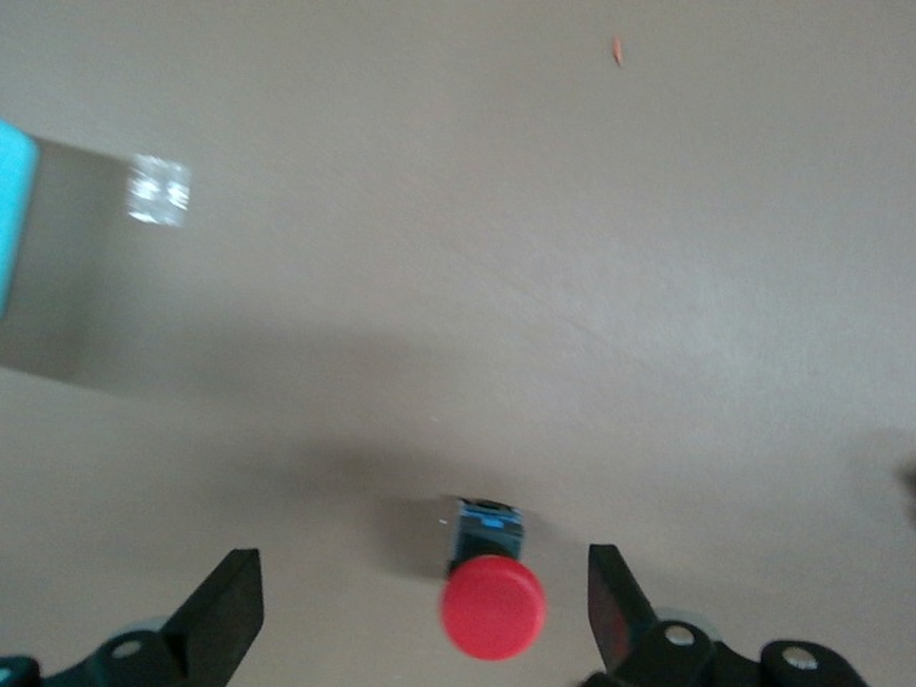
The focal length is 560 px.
(1) Looking at this frame, how far are the fingertips from the red button at (494, 603) (cm)? Leave out the unit.
Solution: 5.8
